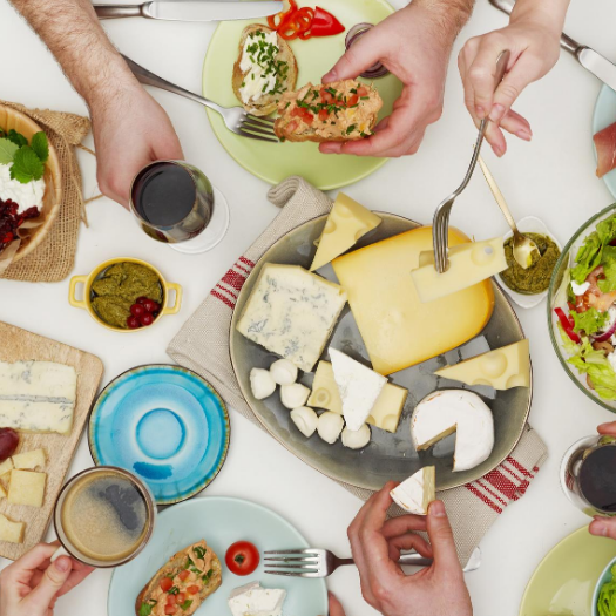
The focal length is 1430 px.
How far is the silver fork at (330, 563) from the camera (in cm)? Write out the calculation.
Opposite edges: (262, 563), (480, 563)
Actual size ≈ 20.9 cm
Size in the image = 480 - 262 = 218 px
Distance = focal length * actual size / size in the image = 1430 * 20.9 / 218 = 137.1 cm
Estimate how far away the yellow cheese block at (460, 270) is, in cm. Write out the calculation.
Opposite edges: (413, 280), (505, 254)
Actual size ≈ 8.8 cm
Size in the image = sqrt((505 - 413)^2 + (280 - 254)^2) = 96 px
Distance = focal length * actual size / size in the image = 1430 * 8.8 / 96 = 131.1 cm
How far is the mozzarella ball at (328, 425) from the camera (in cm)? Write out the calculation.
Opposite edges: (330, 411), (330, 443)
Actual size ≈ 3.1 cm
Size in the image = 443 - 411 = 32 px
Distance = focal length * actual size / size in the image = 1430 * 3.1 / 32 = 138.5 cm
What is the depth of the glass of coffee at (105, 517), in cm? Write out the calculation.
Opposite edges: (53, 516), (155, 516)
Actual size ≈ 9.6 cm
Size in the image = 155 - 53 = 102 px
Distance = focal length * actual size / size in the image = 1430 * 9.6 / 102 = 134.6 cm
